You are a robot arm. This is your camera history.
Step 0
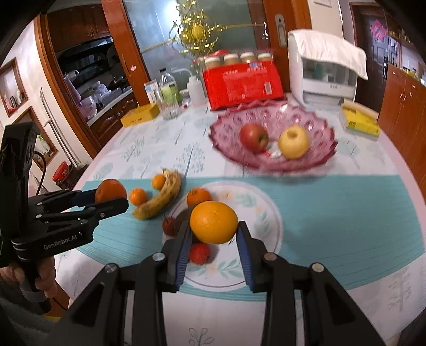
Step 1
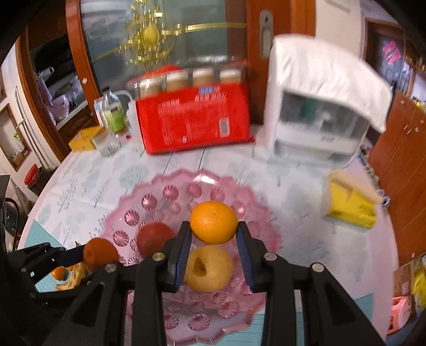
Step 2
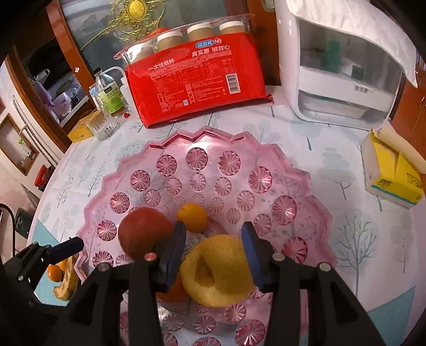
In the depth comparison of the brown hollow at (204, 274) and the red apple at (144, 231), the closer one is the brown hollow.
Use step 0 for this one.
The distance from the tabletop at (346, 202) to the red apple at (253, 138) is 23 centimeters.
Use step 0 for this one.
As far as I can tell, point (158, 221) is 29 centimeters from the camera.
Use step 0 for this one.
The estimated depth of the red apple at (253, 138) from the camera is 32 centimeters.
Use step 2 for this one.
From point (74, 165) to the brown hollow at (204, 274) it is 52 centimeters.
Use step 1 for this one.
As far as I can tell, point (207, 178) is 28 centimeters from the camera.
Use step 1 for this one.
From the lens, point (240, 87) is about 34 centimeters away.
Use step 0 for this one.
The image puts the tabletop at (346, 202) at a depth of 23 centimeters.
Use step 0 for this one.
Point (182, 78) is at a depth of 60 centimeters.
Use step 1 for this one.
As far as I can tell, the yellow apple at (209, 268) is 18 centimeters from the camera.
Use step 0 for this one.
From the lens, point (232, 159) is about 27 centimeters away.
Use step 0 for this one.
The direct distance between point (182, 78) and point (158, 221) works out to 62 centimeters.
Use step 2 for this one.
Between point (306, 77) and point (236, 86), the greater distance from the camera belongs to point (236, 86).
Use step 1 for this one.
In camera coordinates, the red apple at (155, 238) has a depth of 21 centimeters.
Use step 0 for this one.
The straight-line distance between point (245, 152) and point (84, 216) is 32 centimeters.
